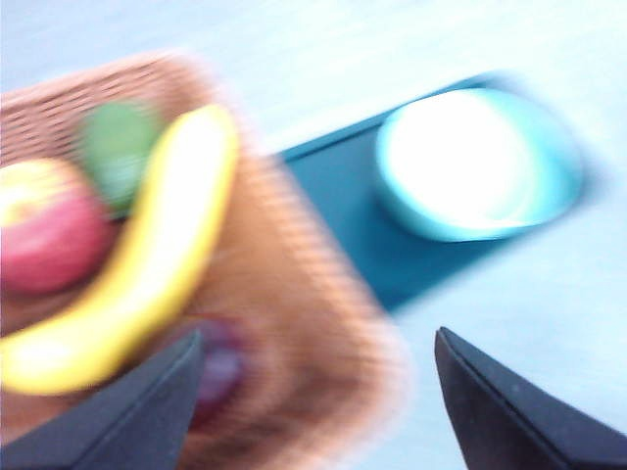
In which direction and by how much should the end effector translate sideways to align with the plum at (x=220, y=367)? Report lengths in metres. Left by 0.050 metres.
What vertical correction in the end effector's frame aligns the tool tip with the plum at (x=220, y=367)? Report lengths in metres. Down by 0.066 metres.
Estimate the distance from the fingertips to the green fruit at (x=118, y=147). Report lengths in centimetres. 21.4 centimetres.
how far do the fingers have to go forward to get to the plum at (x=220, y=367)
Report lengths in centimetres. 7.6 centimetres.
